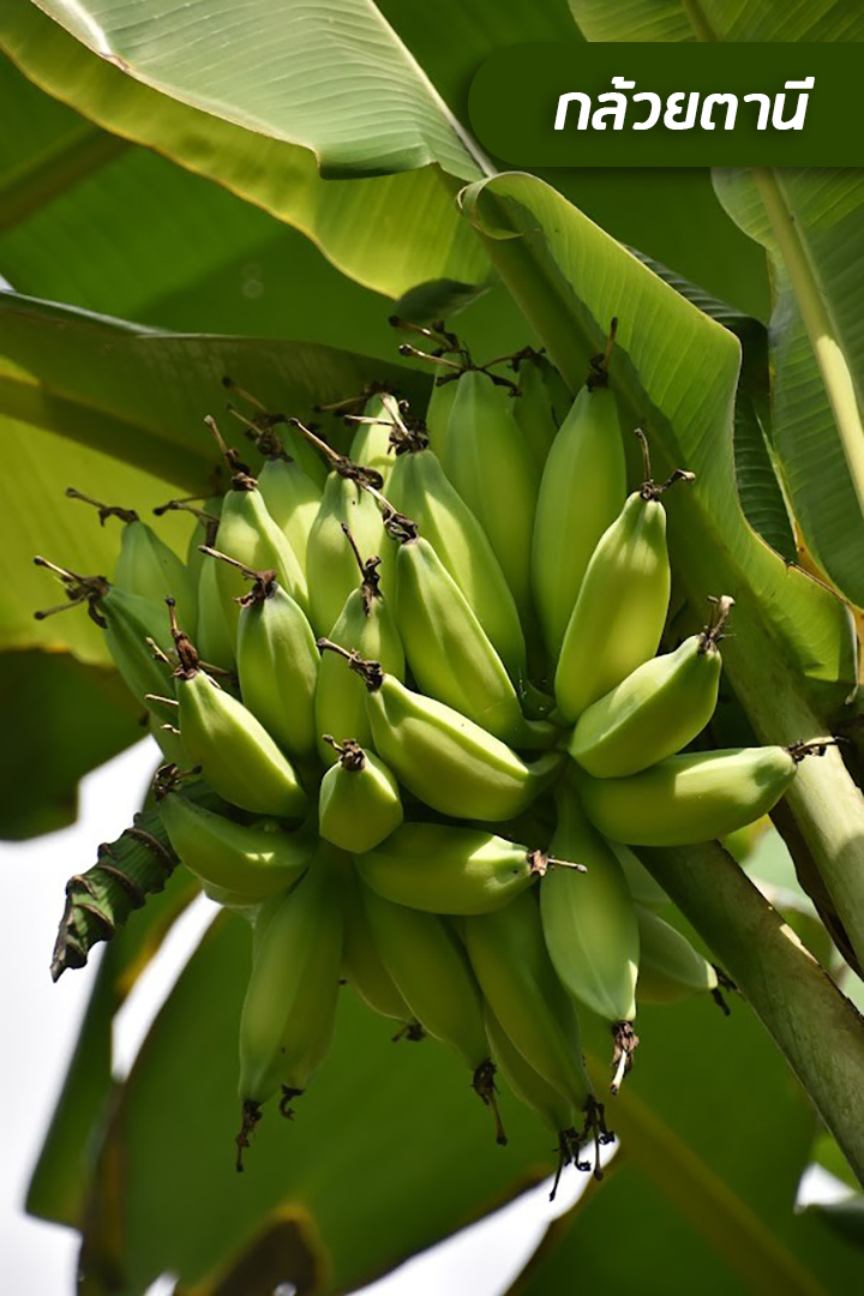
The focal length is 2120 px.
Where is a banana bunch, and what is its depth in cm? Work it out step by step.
Position in the image: (438, 727)
Endpoints: (367, 390), (561, 1168)
Apparent size = √((561 - 367)² + (1168 - 390)²) = 802 px
Real size ≈ 34.9 cm
Depth = focal length × real size / apparent size = 2120 × 34.9 / 802 = 92.3 cm
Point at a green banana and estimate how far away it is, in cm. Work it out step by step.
Position in the image: (292, 993)
Endpoints: (240, 1167), (325, 856)
Apparent size = √((325 - 240)² + (1167 - 856)²) = 322 px
Real size ≈ 14.0 cm
Depth = focal length × real size / apparent size = 2120 × 14.0 / 322 = 92.2 cm
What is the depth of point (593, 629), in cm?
89.5
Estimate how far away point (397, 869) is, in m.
0.897
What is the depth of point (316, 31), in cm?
101.7
